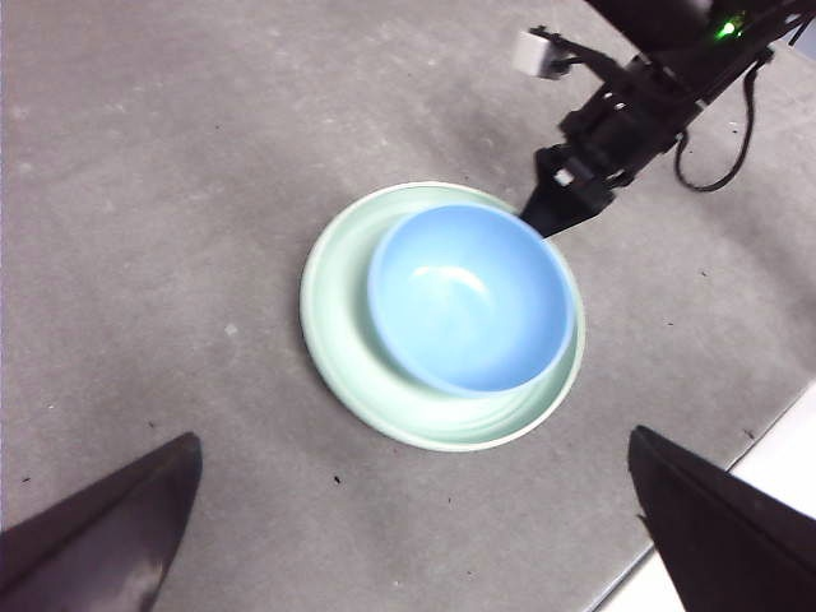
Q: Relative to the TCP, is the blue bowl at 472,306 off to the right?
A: Yes.
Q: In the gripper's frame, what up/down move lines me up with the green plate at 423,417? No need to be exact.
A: 0.13 meters down.
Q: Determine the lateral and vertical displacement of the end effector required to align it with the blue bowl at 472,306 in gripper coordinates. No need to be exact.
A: 0.04 meters right, 0.09 meters down.
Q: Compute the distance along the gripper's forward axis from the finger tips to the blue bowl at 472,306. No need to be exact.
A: Approximately 0.31 meters.
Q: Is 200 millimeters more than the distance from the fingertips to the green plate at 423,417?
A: No.
